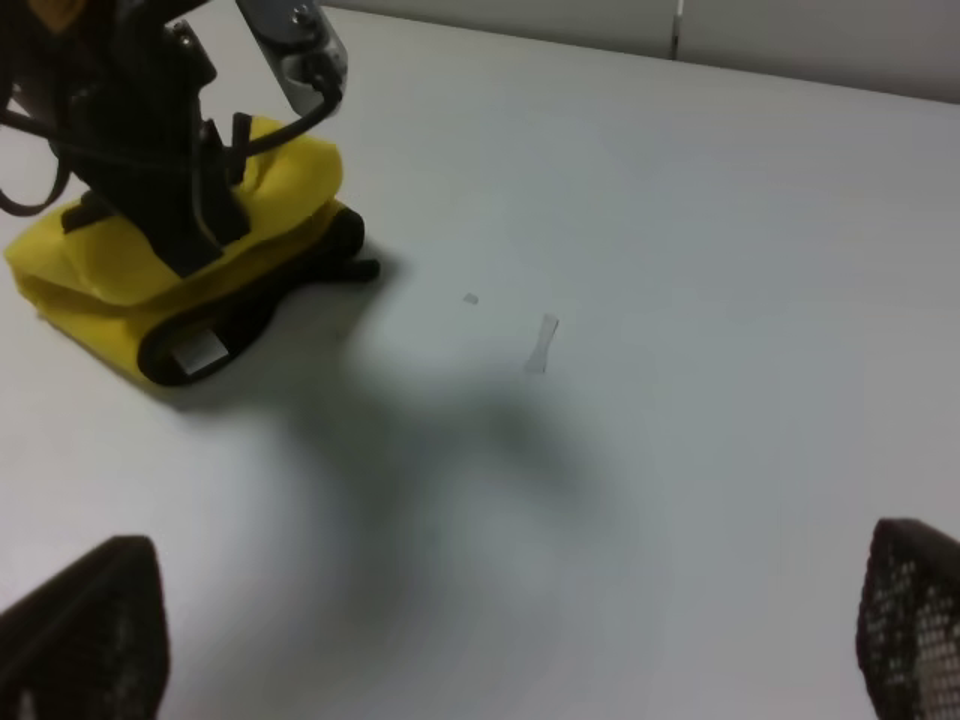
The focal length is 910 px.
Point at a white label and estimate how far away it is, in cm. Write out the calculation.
Location: (201, 351)
Opposite edges: (178, 363), (219, 341)
Apparent span = sqrt((219 - 178)^2 + (363 - 341)^2) = 47 px
Physical span: about 2.2 cm
Depth = focal length * physical span / apparent span = 910 * 2.2 / 47 = 42.6 cm
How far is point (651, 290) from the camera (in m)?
0.496
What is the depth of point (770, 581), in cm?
38.4
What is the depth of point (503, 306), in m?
0.492
